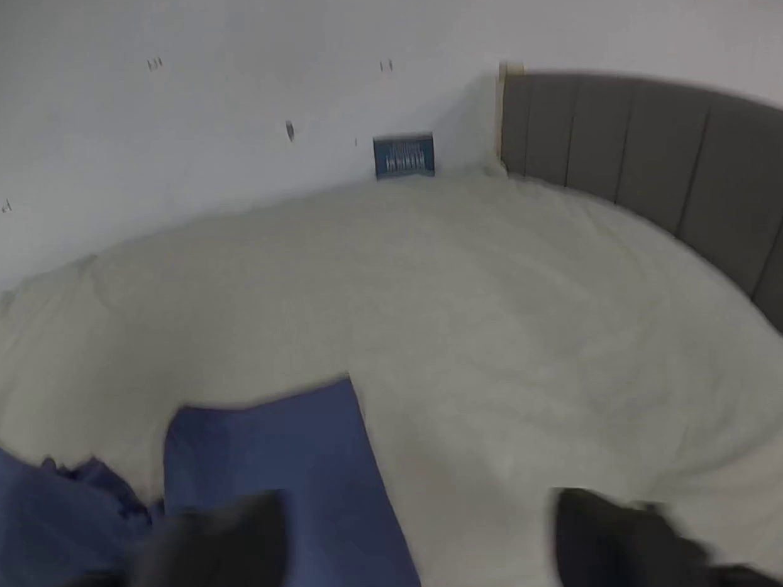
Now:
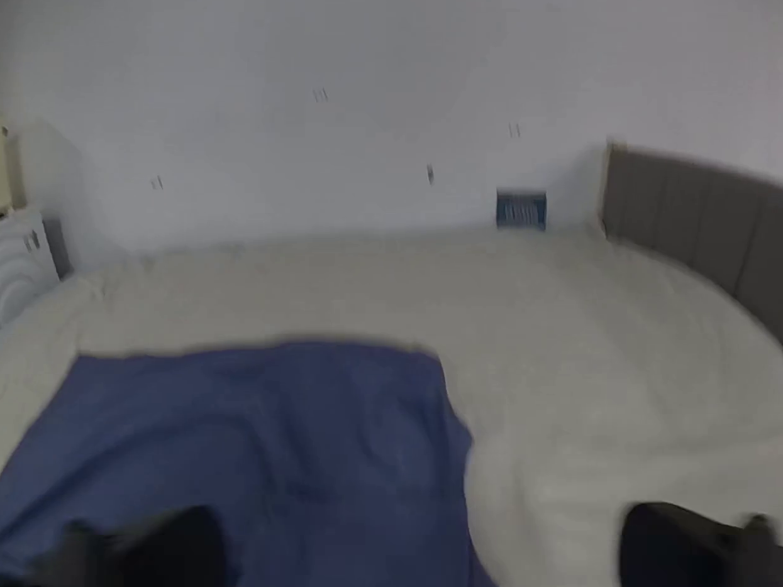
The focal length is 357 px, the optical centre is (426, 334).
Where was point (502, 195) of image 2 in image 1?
[380, 144]
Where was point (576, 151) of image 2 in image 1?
[465, 82]
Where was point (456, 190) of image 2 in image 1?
[324, 145]
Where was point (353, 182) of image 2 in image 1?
[204, 157]
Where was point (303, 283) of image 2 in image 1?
[134, 299]
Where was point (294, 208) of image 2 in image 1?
[144, 201]
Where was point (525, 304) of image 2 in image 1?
[396, 282]
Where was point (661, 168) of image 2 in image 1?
[569, 89]
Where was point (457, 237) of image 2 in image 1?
[325, 200]
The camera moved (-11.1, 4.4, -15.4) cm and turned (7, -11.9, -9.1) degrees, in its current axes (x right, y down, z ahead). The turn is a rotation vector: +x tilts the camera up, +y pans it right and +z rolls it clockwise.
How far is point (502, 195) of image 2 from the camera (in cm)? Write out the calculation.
Same point in image 1: (380, 144)
Lens distortion: too large to triangulate
Depth by eye ≈ 112.4 cm
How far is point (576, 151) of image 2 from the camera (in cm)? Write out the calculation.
Same point in image 1: (465, 82)
Lens distortion: too large to triangulate
Depth by eye ≈ 105.5 cm
